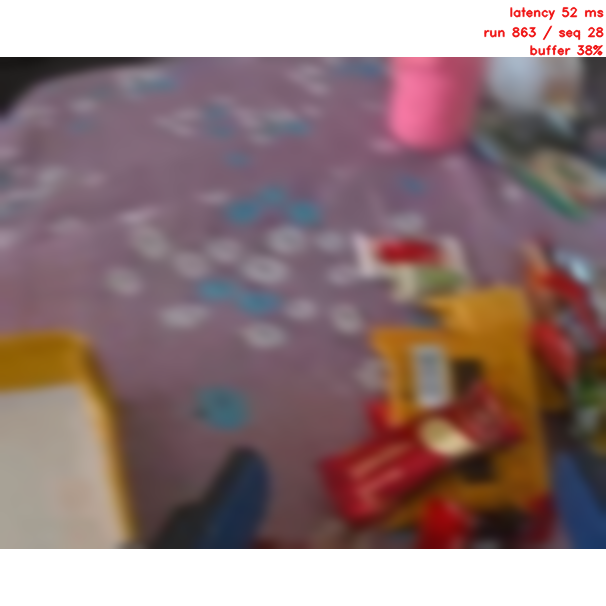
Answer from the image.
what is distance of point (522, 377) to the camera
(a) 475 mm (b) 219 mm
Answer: b
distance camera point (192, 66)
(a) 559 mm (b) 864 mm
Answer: a
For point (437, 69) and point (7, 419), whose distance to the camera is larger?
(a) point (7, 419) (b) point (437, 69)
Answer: b
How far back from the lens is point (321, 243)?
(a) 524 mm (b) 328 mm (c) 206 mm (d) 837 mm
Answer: b
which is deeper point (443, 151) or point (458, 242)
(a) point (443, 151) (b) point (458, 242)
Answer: a
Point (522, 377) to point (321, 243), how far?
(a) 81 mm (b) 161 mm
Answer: b
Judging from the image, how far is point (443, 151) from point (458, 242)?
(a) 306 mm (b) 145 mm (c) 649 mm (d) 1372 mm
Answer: b
